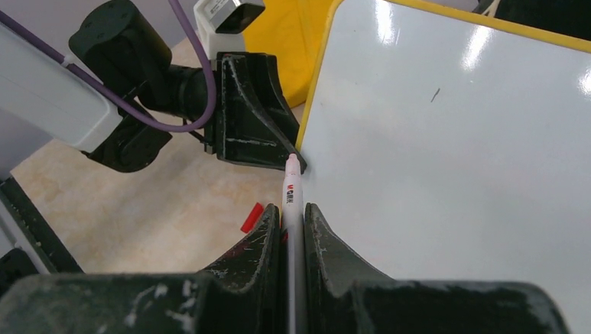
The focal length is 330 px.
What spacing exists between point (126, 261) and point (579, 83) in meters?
0.493

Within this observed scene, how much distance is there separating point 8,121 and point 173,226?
37.4 centimetres

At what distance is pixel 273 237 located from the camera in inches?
4.12

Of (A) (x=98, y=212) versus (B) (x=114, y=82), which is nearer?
(B) (x=114, y=82)

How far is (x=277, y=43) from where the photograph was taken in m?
0.538

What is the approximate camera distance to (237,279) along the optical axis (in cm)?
7.0

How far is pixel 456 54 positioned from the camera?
220 mm

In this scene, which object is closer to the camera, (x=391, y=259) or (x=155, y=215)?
(x=391, y=259)

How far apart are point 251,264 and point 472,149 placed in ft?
0.675

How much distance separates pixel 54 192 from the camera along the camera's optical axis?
1.701 feet

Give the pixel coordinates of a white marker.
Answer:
(292, 198)

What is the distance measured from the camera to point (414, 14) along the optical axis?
22.8 cm

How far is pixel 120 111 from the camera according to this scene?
318 mm

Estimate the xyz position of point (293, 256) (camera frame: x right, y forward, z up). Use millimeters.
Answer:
(-1, 106, -29)

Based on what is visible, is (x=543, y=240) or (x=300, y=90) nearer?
(x=543, y=240)

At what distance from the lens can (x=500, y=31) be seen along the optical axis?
202mm

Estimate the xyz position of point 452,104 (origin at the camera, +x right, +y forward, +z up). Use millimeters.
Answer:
(112, 230, 44)

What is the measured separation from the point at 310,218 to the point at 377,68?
0.564 ft
